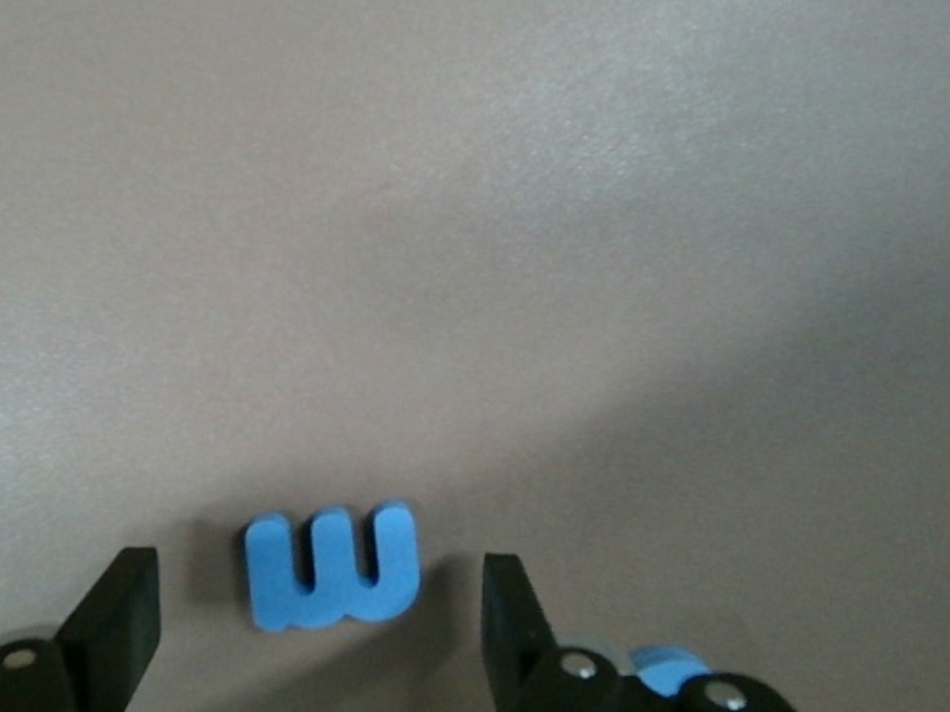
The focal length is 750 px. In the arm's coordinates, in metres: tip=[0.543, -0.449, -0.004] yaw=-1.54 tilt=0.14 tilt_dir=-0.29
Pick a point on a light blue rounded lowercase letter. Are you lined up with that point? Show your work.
Light blue rounded lowercase letter: pixel (332, 571)
Going straight down, the gripper lands at: (319, 604)
Error right in the picture: about 0.003 m
Error up in the picture: about 0.009 m
Picture right, in the arm's axes = (cos(yaw), sin(yaw)) = (cos(-1.54), sin(-1.54)) = (0.031, -1.000)
Picture up, in the arm's axes = (-sin(yaw), cos(yaw)) = (1.000, 0.031)
Move = error right * picture right + error up * picture up = 0.003 * (0.031, -1.000) + 0.009 * (1.000, 0.031) = (0.009, -0.003) m
Goal = tip + move = (0.543, -0.449) + (0.009, -0.003) = (0.552, -0.452) m
Length of the move = sqrt(0.009^2 + (-0.003)^2) = 0.009 m
Lined up (within 0.02 m)? 0.009 < 0.02, so yes
